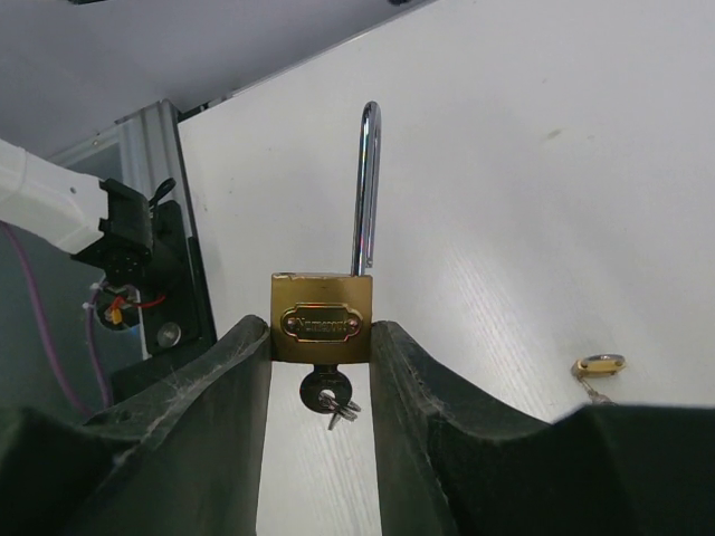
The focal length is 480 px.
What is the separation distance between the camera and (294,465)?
1.540ft

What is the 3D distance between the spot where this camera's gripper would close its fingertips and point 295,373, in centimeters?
37.1

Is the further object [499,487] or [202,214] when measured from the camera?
[202,214]

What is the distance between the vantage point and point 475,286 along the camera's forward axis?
0.492 meters

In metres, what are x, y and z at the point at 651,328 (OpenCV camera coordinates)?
(0.260, 0.054, 0.440)

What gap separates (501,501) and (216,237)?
1.900 ft

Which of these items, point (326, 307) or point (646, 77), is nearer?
point (326, 307)

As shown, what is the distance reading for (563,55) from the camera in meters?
0.570

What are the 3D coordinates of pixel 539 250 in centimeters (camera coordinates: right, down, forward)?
(18.0, -1.7, 49.1)

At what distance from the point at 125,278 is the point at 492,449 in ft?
1.747

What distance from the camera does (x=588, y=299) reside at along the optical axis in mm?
462

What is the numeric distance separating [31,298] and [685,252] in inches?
30.05

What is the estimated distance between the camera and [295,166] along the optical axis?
60.5cm

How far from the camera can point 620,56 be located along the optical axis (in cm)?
55.1

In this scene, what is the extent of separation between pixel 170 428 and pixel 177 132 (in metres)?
0.705

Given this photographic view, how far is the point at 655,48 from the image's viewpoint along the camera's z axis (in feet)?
1.784

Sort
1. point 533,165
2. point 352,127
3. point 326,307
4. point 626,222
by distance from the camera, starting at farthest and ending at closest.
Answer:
1. point 352,127
2. point 533,165
3. point 626,222
4. point 326,307

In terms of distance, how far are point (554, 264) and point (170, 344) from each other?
42.1cm

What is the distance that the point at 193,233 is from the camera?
0.601 meters

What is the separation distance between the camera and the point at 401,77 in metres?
0.616

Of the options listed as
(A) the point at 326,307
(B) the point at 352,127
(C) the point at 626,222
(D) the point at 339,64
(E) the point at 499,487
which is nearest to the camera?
(E) the point at 499,487

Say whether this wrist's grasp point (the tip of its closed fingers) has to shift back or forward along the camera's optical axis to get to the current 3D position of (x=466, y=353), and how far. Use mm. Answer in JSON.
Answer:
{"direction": "forward", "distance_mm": 321}

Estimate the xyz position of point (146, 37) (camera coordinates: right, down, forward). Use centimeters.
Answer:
(-27.9, -30.5, 61.5)

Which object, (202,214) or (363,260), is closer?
(363,260)

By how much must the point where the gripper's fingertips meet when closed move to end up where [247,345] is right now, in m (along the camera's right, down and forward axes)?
(-0.014, 0.000, -0.040)

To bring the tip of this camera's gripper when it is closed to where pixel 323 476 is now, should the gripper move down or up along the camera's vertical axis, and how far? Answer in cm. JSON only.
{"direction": "down", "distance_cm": 18.2}
